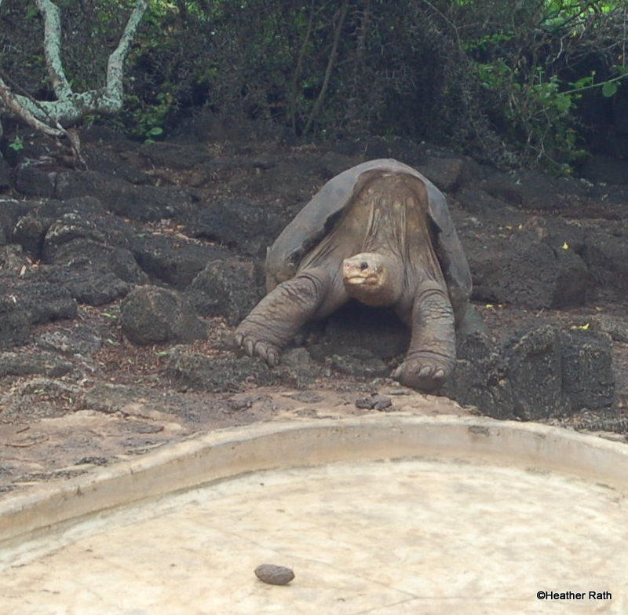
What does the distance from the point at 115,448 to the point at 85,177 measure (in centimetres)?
938

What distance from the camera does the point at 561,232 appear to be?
59.2 feet

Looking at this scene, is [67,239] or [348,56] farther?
[348,56]

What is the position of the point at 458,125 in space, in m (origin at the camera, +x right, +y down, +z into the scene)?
(1.27, -1.60, 22.17)

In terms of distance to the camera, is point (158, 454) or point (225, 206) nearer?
point (158, 454)

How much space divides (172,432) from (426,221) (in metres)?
3.88

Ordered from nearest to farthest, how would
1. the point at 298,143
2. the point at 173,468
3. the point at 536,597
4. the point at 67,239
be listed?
the point at 536,597 → the point at 173,468 → the point at 67,239 → the point at 298,143

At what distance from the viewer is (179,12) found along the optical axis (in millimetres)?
22203

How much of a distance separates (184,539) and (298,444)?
165 centimetres

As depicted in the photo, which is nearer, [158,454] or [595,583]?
[595,583]

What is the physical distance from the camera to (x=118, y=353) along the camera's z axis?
11.6m

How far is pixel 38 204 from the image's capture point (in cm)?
1611

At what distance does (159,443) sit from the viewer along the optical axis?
8.55m

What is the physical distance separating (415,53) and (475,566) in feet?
49.9

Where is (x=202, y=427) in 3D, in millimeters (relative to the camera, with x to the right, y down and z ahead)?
(-405, 435, 9141)

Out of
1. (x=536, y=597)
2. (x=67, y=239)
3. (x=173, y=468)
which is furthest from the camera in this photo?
(x=67, y=239)

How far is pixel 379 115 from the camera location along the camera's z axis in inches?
864

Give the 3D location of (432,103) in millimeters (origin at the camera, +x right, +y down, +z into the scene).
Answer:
(1046, -1807, 22328)

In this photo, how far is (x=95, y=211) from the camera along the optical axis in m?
16.0

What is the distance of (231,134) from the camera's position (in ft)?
69.6

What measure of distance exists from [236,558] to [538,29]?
15300 millimetres

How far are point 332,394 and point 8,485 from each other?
3.18 m

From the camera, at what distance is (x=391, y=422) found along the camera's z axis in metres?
9.09
